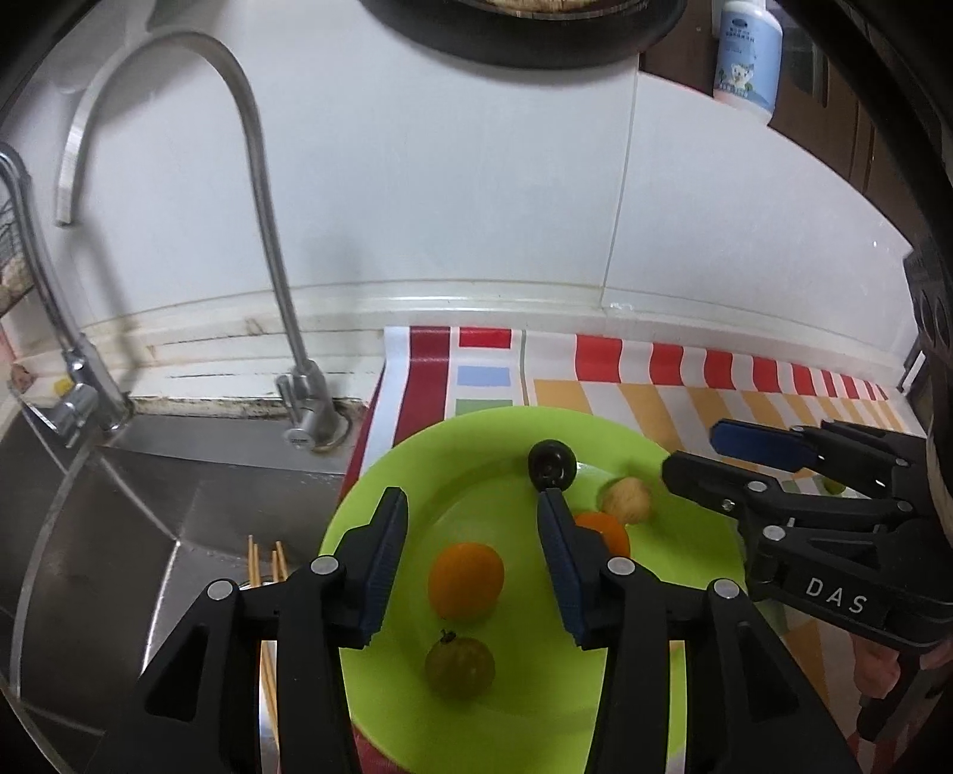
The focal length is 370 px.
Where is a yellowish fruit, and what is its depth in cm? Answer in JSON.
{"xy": [626, 498], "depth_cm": 16.9}
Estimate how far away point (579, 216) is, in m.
0.240
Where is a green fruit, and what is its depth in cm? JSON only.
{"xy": [458, 667], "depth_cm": 11.6}
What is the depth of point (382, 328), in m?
0.289
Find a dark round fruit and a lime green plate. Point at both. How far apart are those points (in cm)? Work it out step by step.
Dark round fruit: pixel (551, 461), depth ≈ 19.1 cm
Lime green plate: pixel (461, 471), depth ≈ 20.5 cm
Difference in the image plane ≈ 4.9 cm
Depth difference = 20.5 − 19.1 = 1.4 cm
Straight-line distance = √(difference in the image plane² + depth difference²) = √(4.9² + 1.4²) = 5.1 cm
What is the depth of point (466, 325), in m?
0.288
